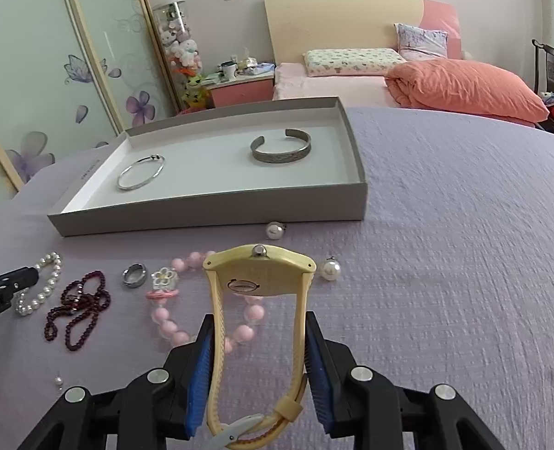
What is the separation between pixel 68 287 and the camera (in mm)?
202

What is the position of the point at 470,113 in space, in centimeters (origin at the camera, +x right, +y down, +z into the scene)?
(76.6, -45.8, 87.0)

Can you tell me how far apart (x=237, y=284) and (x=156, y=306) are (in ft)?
0.325

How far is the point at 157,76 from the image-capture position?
6.056 ft

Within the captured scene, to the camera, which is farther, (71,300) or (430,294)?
(71,300)

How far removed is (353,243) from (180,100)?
7.609 ft

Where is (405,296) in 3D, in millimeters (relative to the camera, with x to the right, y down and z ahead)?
(81, 43, 161)

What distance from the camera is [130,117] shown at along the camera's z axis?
5.059 ft

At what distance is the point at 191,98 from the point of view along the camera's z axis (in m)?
1.961

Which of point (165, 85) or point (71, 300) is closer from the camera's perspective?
point (71, 300)

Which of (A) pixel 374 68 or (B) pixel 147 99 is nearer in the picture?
(A) pixel 374 68

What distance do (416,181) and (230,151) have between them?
0.675 feet

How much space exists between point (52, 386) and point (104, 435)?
5.92 inches

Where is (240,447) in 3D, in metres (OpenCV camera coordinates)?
(-0.012, 0.079, 0.078)

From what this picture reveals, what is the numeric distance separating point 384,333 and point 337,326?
2.8 centimetres

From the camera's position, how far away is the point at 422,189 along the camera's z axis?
0.234 m

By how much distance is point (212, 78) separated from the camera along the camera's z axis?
1.845 meters

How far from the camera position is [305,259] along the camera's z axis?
0.113 metres

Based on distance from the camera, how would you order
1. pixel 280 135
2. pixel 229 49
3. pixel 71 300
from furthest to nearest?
pixel 229 49, pixel 280 135, pixel 71 300

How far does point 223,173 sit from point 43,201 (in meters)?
0.345

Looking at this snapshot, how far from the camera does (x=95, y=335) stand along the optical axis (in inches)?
6.58

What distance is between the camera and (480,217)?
0.200 metres

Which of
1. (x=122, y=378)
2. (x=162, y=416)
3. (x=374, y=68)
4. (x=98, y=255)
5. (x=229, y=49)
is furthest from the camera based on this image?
(x=229, y=49)
